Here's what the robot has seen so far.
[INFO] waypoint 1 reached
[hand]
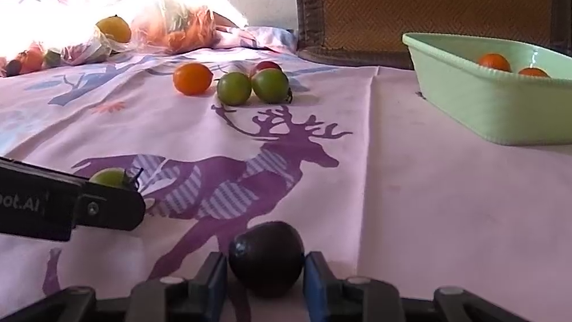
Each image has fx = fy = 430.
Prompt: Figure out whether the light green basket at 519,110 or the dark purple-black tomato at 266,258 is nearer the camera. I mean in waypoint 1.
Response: The dark purple-black tomato.

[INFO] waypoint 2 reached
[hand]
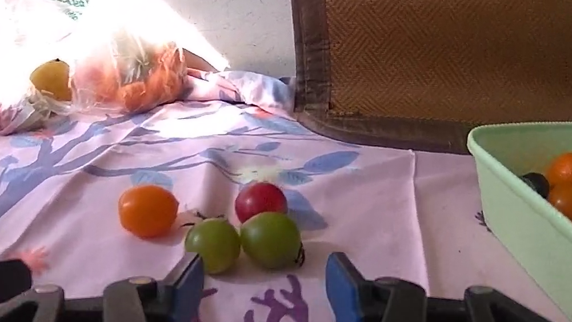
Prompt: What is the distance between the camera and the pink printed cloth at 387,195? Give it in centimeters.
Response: 27.5 centimeters.

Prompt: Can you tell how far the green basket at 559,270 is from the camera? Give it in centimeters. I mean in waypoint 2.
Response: 16.7 centimeters.

